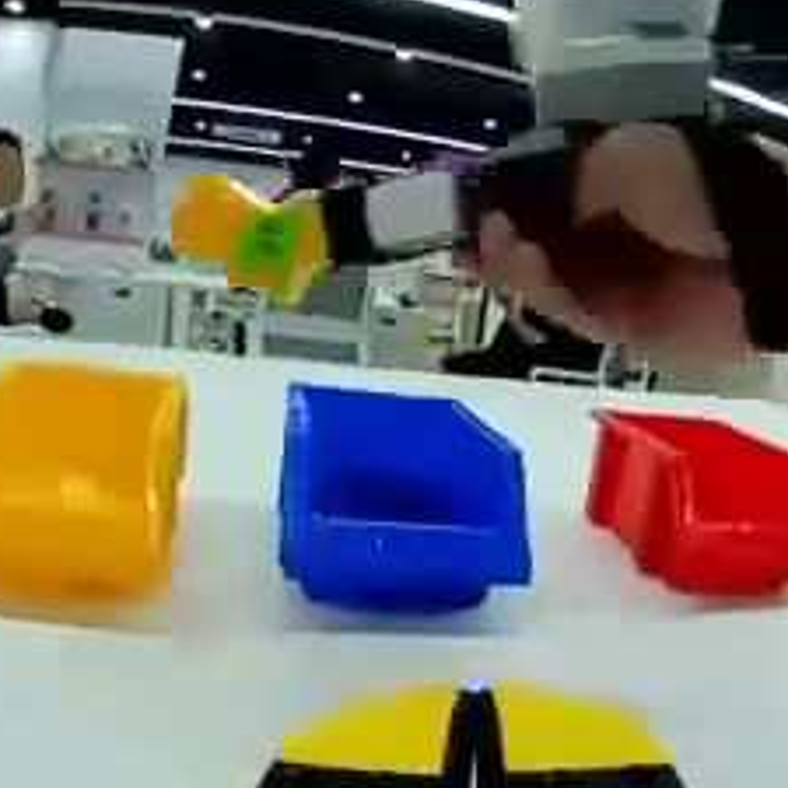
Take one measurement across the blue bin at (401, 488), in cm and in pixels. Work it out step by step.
Physical size ≈ 11.5 cm
Edges: (281, 499), (523, 499)
Size in the image = 523 − 281 = 242 px
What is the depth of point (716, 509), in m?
0.502
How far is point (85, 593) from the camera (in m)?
0.283
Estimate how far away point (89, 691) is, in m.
0.223
